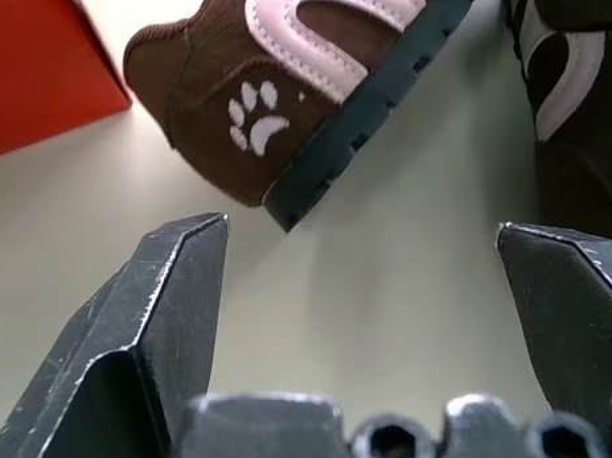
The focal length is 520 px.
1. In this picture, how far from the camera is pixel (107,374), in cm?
6.1
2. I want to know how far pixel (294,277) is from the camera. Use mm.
168
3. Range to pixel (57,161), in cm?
17.9
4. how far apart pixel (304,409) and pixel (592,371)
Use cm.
4.2
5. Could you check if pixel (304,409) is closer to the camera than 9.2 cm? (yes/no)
Yes.
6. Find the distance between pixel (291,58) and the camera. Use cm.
12.2
